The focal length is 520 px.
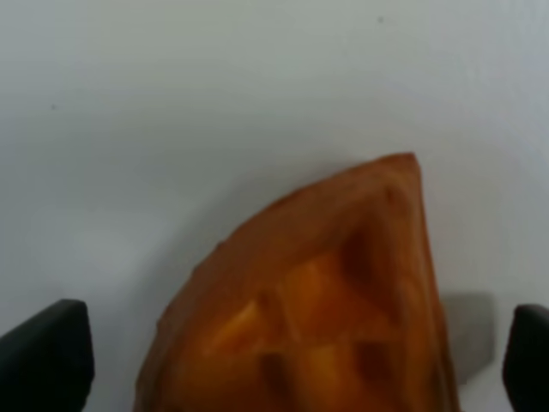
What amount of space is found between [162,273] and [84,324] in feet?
0.073

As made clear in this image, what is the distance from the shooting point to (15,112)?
0.128 metres

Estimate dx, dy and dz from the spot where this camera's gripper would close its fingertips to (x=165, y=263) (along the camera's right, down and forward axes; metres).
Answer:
(-0.033, -0.016, 0.009)

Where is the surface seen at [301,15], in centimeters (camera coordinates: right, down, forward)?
(0.5, -4.5, 12.1)

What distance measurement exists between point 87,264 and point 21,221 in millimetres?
20

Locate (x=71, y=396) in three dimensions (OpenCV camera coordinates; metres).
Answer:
(-0.045, 0.041, 0.114)

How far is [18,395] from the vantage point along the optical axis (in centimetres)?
9.3

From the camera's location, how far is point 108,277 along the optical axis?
0.134m

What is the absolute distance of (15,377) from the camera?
0.092m

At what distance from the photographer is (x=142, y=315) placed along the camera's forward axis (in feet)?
0.445

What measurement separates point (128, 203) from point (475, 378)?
99 mm

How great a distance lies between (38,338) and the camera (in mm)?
100

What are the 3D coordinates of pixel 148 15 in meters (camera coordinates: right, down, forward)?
(-0.030, -0.045, 0.122)

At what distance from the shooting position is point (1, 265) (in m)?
0.135

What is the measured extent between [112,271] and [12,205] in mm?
30

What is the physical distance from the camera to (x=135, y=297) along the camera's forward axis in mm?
135

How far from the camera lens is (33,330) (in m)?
0.103

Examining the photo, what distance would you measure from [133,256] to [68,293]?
0.020m

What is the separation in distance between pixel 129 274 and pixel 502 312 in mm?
94
